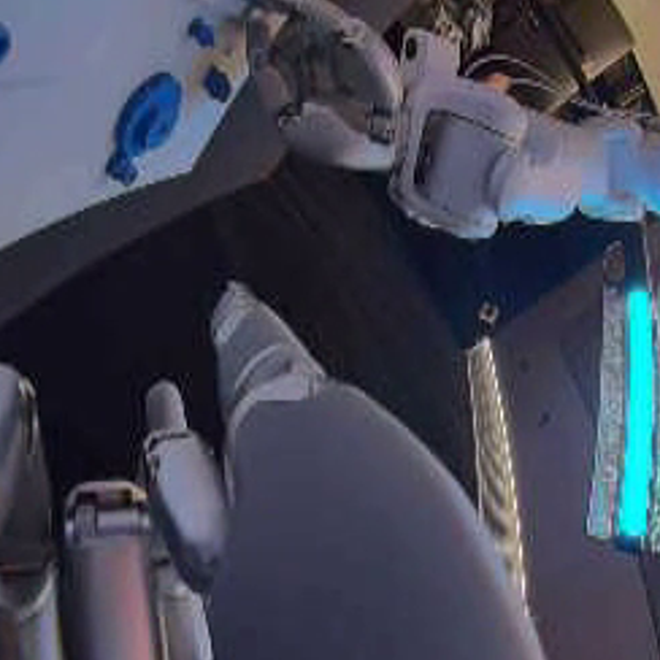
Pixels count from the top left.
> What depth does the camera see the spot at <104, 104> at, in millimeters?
roughly 206 mm
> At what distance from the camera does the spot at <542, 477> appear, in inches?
roughly 64.4 in
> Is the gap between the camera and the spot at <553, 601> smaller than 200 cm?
yep
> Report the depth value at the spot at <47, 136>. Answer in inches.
roughly 6.9 in
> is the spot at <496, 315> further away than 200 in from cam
nope
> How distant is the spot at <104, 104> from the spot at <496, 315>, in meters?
roughly 2.731 m
